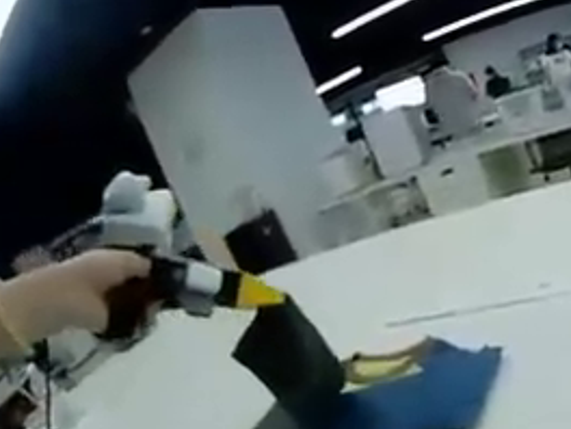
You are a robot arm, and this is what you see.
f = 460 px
For this image, determine the depth of point 91,35. Roughly is fine. Don't use digits.
Ten feet
Going by depth from the camera, is point 275,14 the nearer one relative to the garment @ 396,397? Yes or no?
No
Please determine how far apart the garment @ 396,397 and point 522,102 are. Roughly is fine. Don't use digits.
Seven feet
Which of point 360,408 and point 522,102 is the camera farther from?
Point 522,102
Which is at a greater distance from the camera, point 321,61 or point 269,237?
Point 321,61
